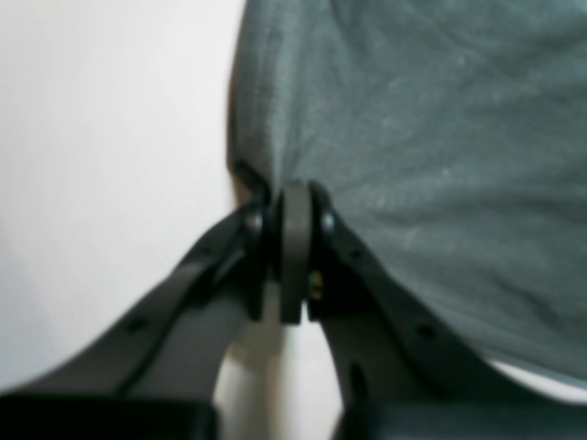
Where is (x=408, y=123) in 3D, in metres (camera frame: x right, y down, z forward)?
(0.044, -0.037, 0.131)

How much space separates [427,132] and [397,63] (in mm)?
29

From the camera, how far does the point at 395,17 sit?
0.423ft

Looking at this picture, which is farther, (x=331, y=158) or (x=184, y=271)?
(x=331, y=158)

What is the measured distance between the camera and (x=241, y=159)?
11.5 cm

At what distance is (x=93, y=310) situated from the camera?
10.9 centimetres

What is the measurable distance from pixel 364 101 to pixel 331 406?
114mm

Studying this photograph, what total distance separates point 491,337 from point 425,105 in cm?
9.8

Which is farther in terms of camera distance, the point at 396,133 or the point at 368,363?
the point at 396,133

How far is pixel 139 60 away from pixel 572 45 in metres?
0.18

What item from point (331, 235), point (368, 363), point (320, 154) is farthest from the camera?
point (320, 154)

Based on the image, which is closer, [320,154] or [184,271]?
[184,271]

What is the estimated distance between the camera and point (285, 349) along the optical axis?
119 mm

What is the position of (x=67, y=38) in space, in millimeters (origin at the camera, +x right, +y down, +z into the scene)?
(-77, -62, 109)

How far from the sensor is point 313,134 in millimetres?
124

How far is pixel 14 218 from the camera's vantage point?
10.6cm

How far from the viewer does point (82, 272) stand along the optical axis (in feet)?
0.36

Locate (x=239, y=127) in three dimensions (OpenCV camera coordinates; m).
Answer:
(-0.019, -0.032, 0.115)

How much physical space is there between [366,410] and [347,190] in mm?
92

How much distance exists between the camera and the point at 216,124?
11.7cm

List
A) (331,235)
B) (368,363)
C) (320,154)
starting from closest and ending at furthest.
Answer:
1. (368,363)
2. (331,235)
3. (320,154)

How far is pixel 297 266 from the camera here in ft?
0.32

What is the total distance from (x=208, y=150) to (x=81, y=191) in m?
0.04
